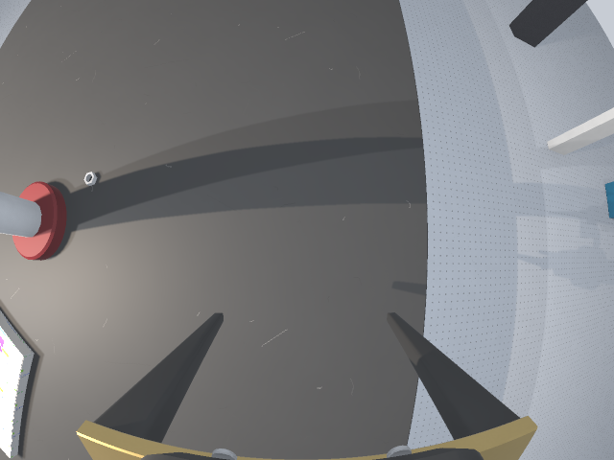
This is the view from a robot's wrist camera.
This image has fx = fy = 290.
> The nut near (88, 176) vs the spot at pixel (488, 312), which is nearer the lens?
the nut near (88, 176)
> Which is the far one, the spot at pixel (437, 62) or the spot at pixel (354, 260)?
the spot at pixel (437, 62)
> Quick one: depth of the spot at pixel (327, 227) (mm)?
266 mm
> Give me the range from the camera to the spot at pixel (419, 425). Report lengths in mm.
871 mm
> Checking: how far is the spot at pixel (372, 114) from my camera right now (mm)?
287 mm
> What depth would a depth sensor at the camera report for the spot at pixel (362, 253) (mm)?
267 mm
